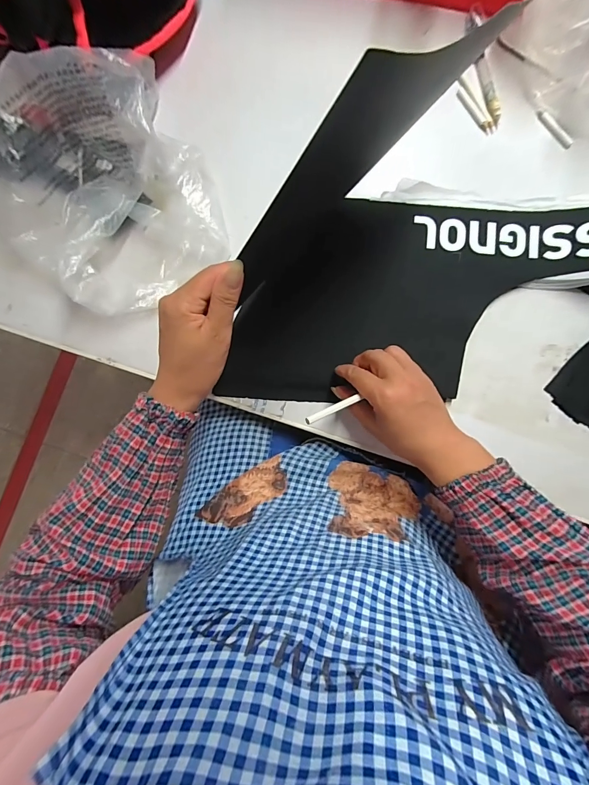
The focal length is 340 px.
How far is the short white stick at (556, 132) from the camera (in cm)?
43.7
